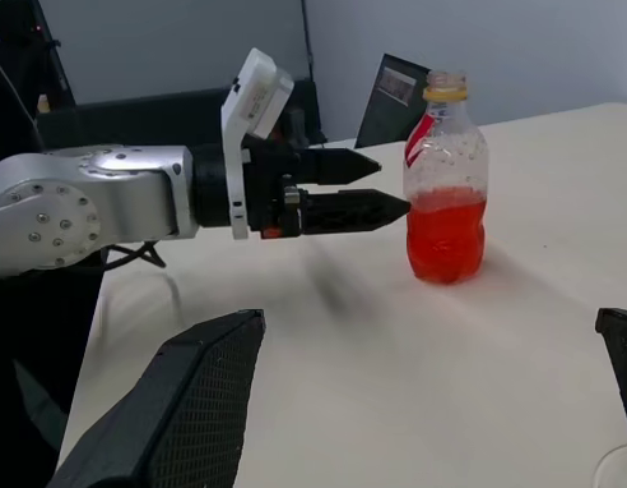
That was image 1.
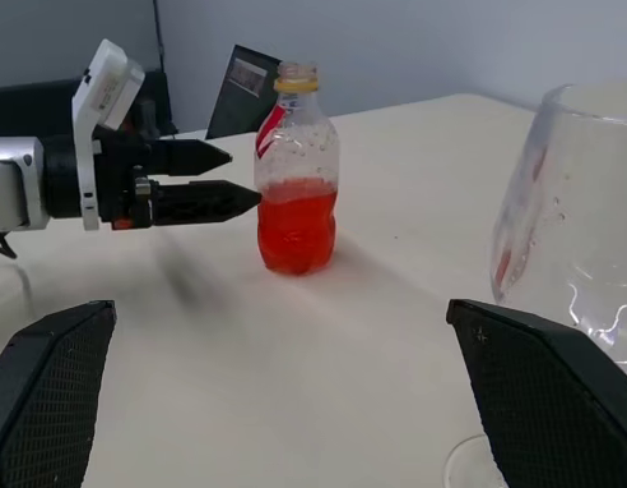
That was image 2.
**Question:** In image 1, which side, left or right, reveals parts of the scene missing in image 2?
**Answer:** Left.

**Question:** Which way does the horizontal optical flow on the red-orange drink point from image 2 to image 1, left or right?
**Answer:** Right.

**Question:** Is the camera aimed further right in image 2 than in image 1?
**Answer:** Yes.

